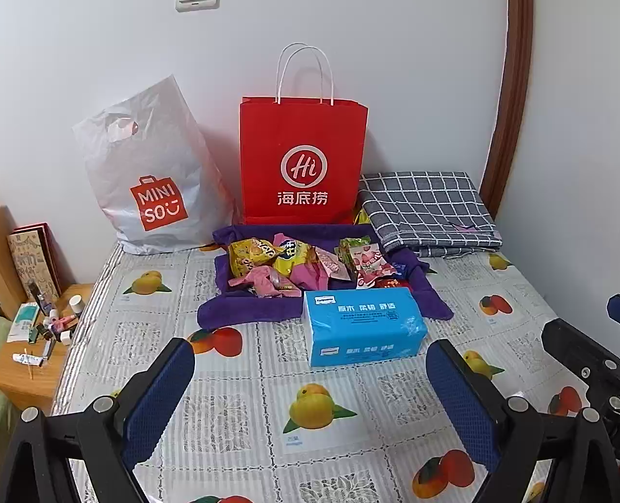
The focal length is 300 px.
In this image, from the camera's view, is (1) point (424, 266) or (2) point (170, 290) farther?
(1) point (424, 266)

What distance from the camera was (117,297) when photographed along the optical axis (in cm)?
42.5

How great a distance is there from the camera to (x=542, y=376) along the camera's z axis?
33.5 centimetres

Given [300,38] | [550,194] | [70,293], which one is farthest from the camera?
[70,293]

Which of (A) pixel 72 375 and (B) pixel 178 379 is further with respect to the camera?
(A) pixel 72 375

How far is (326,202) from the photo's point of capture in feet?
1.900

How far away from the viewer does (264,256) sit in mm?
465

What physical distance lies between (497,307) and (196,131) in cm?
63.1

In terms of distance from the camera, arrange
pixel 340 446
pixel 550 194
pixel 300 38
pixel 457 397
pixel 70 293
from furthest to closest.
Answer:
pixel 70 293, pixel 550 194, pixel 300 38, pixel 340 446, pixel 457 397

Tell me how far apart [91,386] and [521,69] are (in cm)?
112.5

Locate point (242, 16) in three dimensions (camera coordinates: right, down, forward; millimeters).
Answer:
(-135, -472, 449)

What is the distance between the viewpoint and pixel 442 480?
0.232 metres

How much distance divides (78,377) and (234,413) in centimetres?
23.2

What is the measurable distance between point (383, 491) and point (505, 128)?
868 mm

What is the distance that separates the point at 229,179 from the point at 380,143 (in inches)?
14.25

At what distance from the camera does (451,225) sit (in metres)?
0.619

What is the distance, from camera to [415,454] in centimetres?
26.4

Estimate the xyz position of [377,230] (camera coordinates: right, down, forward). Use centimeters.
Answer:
(13.2, -4.1, 57.5)

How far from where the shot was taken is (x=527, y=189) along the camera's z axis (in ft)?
2.135

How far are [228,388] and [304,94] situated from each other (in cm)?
56.5

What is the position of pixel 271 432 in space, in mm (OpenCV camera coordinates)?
(-42, 199, 284)

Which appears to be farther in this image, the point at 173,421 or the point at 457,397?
the point at 173,421

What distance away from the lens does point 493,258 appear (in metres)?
0.609
